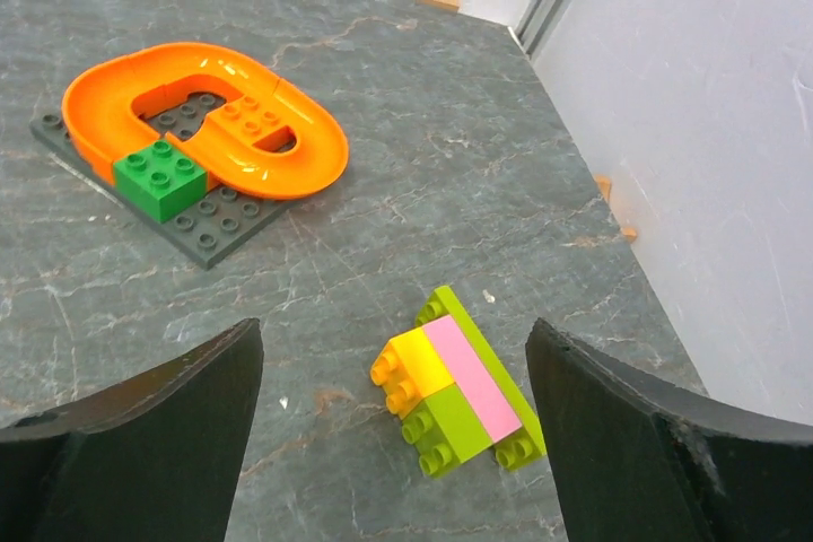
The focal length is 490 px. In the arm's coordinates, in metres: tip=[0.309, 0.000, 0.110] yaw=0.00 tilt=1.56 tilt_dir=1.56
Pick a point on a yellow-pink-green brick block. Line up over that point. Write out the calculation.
Yellow-pink-green brick block: pixel (466, 390)
Where the gripper would land: (326, 438)
Error right in the picture ≈ 0.057 m
Error up in the picture ≈ 0.018 m
Picture right, in the arm's axes = (cos(yaw), sin(yaw)) = (cos(0.00), sin(0.00)) = (1.000, 0.000)
Picture up, in the arm's axes = (-sin(yaw), cos(yaw)) = (0.000, 1.000)
Move = error right × picture right + error up × picture up = 0.057 × (1.000, 0.000) + 0.018 × (0.000, 1.000) = (0.057, 0.018) m
Goal = tip + move = (0.309, 0.000) + (0.057, 0.018) = (0.366, 0.018) m
Distance to move = √(0.057² + 0.018²) = 0.060 m
Lined up before the move (within 0.02 m)? 0.060 ≥ 0.02, so no
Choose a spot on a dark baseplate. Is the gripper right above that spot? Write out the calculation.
Dark baseplate: pixel (188, 117)
Where the gripper would land: (326, 438)
Error right in the picture ≈ -0.106 m
Error up in the picture ≈ 0.179 m
Picture right, in the arm's axes = (cos(yaw), sin(yaw)) = (cos(0.00), sin(0.00)) = (1.000, 0.000)
Picture up, in the arm's axes = (-sin(yaw), cos(yaw)) = (0.000, 1.000)
Move = error right × picture right + error up × picture up = -0.106 × (1.000, 0.000) + 0.179 × (0.000, 1.000) = (-0.106, 0.179) m
Goal = tip + move = (0.309, 0.000) + (-0.106, 0.179) = (0.203, 0.179) m
Distance to move = √((-0.106)² + 0.179²) = 0.208 m
Lined up (within 0.02 m)? 0.208 ≥ 0.02, so no
